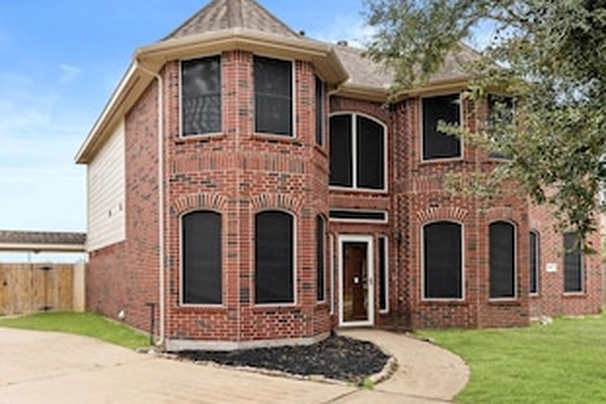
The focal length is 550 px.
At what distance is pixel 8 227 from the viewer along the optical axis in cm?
2181

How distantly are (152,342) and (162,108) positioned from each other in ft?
15.3

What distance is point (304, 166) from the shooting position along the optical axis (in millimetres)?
10869

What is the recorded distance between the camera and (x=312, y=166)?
11054mm

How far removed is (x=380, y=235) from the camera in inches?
554

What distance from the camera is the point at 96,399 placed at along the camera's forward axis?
6.17m

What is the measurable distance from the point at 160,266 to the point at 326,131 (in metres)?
4.76

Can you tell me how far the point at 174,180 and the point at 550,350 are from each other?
25.2ft

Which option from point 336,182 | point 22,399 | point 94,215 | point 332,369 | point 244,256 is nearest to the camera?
point 22,399

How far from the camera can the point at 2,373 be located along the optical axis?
298 inches

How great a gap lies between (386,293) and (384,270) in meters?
0.60

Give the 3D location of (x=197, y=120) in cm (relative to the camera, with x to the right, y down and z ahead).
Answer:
(-206, -153, 1057)

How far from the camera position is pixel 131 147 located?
13572 millimetres

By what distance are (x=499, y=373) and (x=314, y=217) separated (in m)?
4.50

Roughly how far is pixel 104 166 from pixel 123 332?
6817 millimetres

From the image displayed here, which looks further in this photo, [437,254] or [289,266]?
[437,254]

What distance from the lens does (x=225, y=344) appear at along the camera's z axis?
388 inches

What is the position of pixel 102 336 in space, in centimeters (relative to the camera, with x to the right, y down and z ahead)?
(-458, 306, 1175)

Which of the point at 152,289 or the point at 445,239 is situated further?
the point at 445,239

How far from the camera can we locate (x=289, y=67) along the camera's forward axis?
11020mm

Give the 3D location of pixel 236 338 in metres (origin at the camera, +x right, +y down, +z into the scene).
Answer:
(-1.25, 2.54, 9.84)

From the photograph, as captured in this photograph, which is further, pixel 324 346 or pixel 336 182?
pixel 336 182

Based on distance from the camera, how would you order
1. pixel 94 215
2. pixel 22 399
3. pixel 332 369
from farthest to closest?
pixel 94 215 → pixel 332 369 → pixel 22 399
